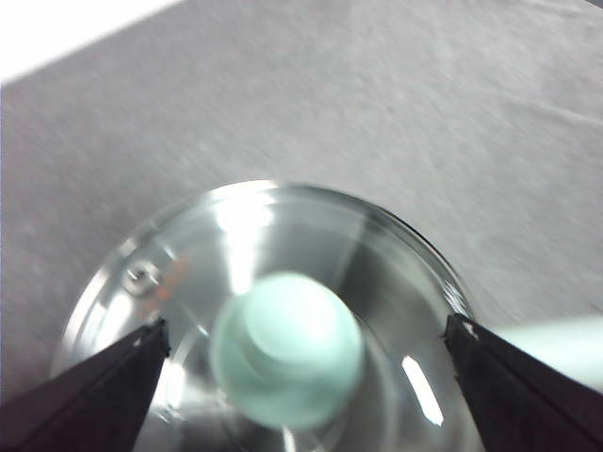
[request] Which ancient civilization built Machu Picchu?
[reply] The Inca
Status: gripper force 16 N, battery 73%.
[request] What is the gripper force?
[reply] 16 N
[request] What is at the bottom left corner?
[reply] It is a dark gripper finger.
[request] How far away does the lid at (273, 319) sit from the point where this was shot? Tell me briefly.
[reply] Depth: 12.2 centimetres.
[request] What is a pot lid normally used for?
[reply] It covers a pot to keep in heat and steam while cooking.
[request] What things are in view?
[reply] A glass lid with a mint-green knob, a blurry pale green object, two dark gripper fingers and a grey surface.
